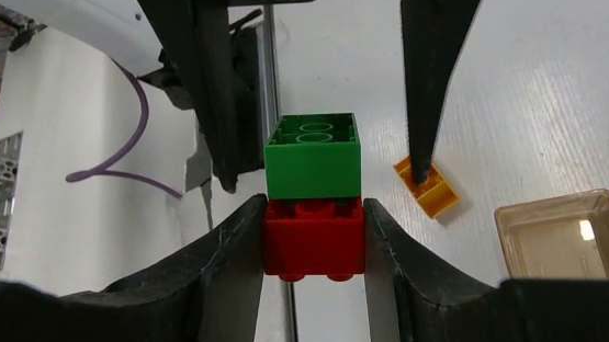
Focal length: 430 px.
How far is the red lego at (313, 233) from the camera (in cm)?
13.8
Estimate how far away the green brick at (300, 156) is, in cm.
13.9
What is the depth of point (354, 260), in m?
0.13
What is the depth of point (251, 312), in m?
0.12
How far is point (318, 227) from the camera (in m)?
0.13
